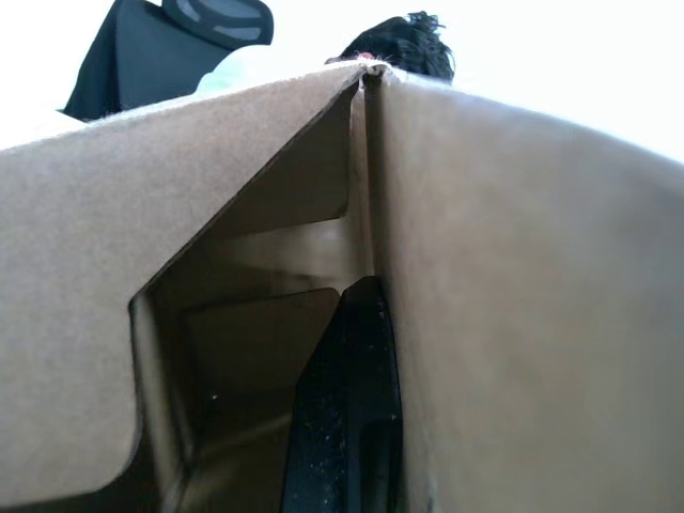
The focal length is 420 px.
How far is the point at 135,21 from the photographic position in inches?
32.68

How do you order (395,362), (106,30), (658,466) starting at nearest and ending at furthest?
(658,466), (395,362), (106,30)

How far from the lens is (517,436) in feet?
0.151

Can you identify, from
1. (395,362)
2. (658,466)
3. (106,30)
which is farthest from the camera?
(106,30)

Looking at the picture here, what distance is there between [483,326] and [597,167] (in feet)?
0.067

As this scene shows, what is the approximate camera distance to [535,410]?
0.044m

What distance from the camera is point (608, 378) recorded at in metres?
0.038

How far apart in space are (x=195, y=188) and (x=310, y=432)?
35 mm

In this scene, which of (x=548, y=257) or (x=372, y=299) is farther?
(x=372, y=299)

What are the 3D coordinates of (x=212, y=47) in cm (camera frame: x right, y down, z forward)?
(-28.3, -44.1, 90.7)

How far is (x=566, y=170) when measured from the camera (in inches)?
1.68

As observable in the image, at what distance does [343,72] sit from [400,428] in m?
0.052

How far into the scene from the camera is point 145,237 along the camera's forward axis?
50 millimetres

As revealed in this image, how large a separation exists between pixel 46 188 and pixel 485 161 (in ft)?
0.165

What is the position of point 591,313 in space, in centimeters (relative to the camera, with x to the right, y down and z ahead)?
(2.3, 0.6, 3.9)

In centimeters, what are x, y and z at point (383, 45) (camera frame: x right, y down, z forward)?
(7.9, -41.7, 85.1)

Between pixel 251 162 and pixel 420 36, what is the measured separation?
3.024 ft

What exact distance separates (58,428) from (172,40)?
985 millimetres

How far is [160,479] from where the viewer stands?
0.244 feet

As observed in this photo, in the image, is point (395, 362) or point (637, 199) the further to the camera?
point (395, 362)

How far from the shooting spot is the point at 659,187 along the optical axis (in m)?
0.037

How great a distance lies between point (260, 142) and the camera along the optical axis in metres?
0.051
